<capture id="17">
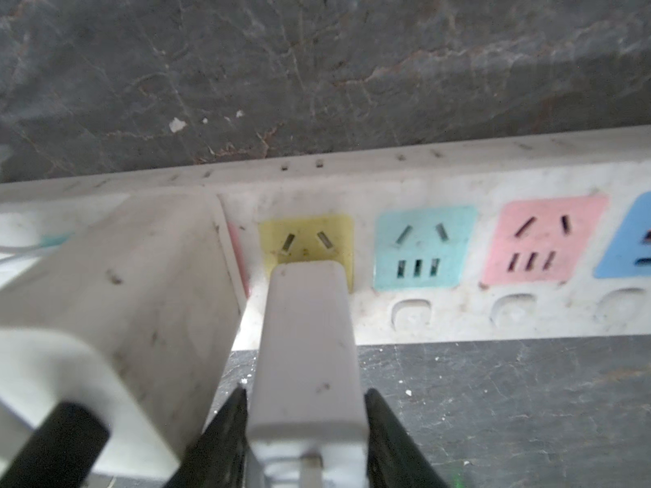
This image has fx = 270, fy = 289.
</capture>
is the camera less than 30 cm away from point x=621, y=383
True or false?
True.
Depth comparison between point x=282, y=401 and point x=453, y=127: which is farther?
Point x=453, y=127.
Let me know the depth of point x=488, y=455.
25.4 cm.
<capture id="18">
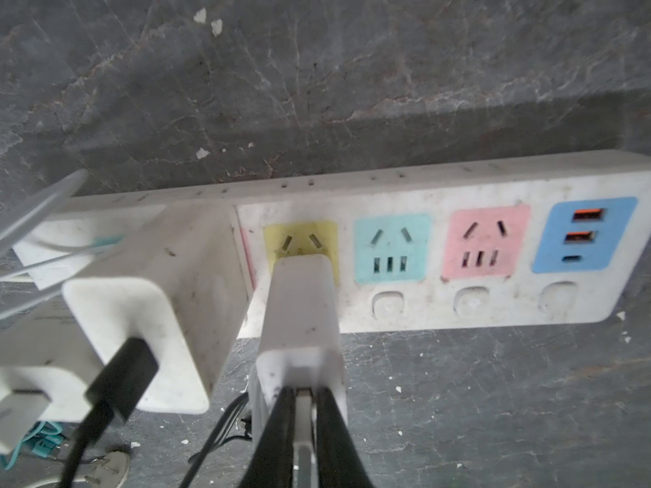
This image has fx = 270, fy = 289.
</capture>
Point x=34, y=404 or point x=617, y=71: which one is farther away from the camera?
Point x=617, y=71.
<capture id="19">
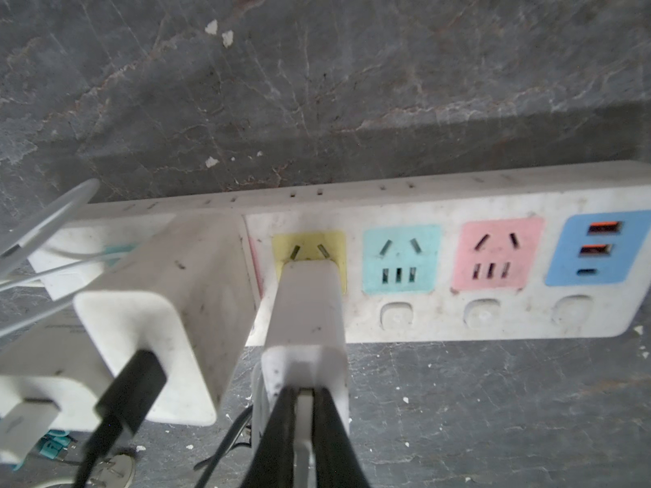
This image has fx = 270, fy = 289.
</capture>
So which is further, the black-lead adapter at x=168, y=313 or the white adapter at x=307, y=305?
The white adapter.
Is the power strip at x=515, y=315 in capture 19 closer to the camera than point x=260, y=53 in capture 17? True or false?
False.
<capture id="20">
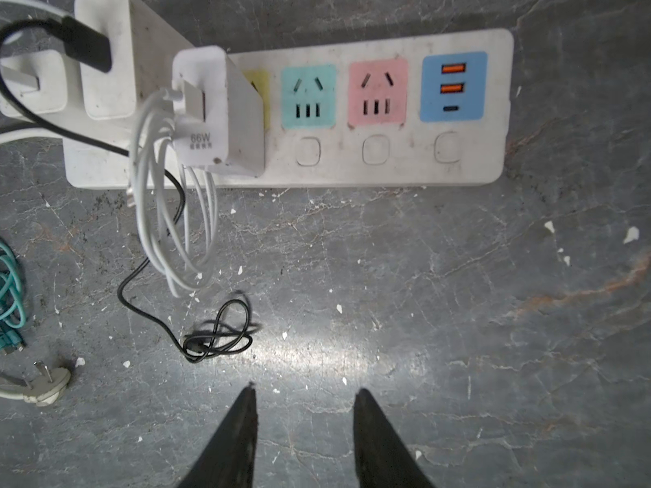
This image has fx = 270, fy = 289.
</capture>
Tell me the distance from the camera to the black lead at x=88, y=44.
11.2 cm.
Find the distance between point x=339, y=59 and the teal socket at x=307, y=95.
2.6 cm.
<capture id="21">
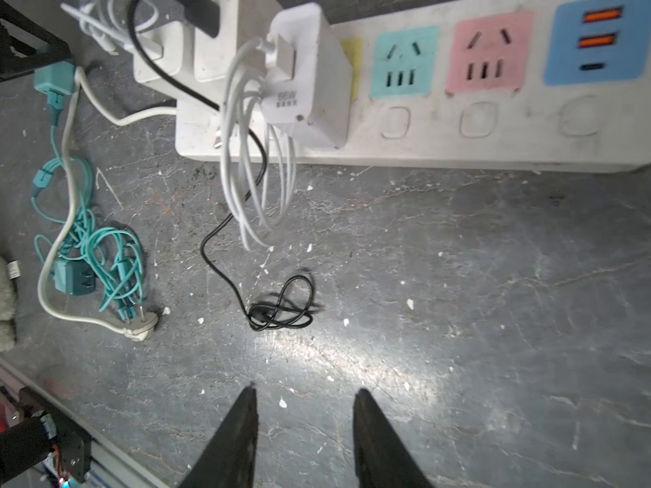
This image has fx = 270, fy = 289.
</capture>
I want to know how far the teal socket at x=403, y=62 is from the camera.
16.0 cm.
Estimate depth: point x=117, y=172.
30.8 cm.
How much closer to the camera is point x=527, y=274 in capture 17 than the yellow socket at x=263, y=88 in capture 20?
6.0 cm.
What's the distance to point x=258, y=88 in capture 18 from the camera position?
12.3 cm.
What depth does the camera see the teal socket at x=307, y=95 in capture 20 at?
16.9 cm.
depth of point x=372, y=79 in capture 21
16.6 cm.
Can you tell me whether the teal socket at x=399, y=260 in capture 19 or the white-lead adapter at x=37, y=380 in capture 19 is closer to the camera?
The white-lead adapter.
